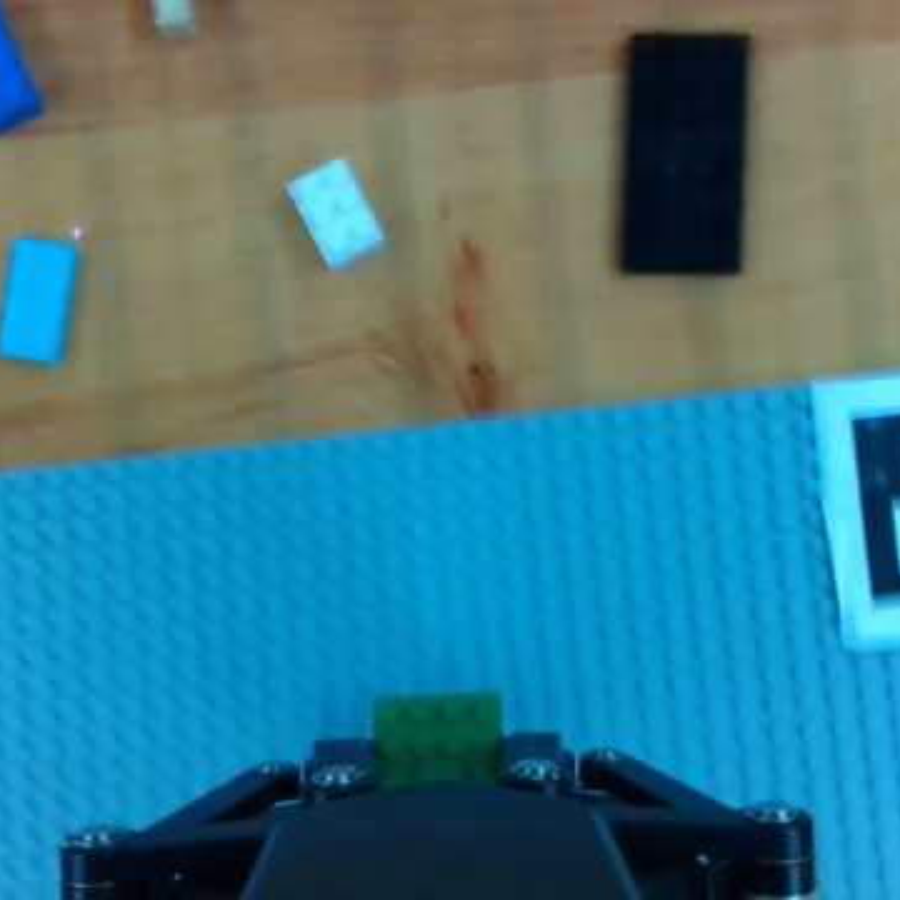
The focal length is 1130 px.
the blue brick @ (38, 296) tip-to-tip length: 3 cm.
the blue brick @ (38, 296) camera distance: 30 cm.
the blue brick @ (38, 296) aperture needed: 2 cm.
